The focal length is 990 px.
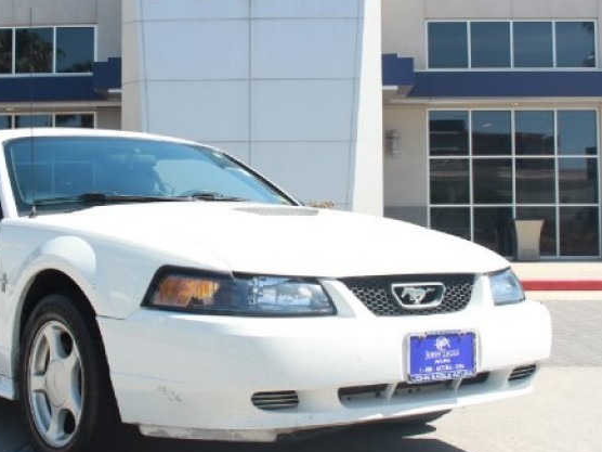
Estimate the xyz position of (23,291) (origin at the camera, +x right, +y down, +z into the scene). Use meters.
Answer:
(-1.29, 0.30, 4.58)

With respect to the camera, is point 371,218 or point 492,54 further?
point 492,54

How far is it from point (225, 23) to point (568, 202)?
903cm

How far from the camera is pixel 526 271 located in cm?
1778

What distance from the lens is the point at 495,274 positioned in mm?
4537

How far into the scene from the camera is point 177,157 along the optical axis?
5.64m

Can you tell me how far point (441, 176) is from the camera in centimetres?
2222

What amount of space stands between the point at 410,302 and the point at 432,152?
18.4 metres

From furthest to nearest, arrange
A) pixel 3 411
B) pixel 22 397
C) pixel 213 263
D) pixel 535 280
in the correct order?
pixel 535 280 > pixel 3 411 > pixel 22 397 > pixel 213 263

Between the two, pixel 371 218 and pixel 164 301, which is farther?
pixel 371 218

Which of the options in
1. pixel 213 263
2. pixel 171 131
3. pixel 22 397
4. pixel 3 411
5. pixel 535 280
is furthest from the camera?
pixel 171 131

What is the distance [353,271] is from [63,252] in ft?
4.26

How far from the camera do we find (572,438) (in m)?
5.26

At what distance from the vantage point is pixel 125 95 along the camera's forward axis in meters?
19.0

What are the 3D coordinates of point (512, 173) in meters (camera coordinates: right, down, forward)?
(4.72, -1.17, 22.20)

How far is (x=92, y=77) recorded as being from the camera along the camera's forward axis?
20718 mm

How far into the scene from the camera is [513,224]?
21.8 meters

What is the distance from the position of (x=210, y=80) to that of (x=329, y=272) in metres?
14.8

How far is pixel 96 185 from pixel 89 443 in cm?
149

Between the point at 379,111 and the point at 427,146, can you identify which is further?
the point at 427,146

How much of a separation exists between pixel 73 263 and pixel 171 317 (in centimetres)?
64

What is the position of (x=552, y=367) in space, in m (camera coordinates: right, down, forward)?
(1.89, 1.06, 7.60)

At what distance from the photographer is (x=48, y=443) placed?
4.39m
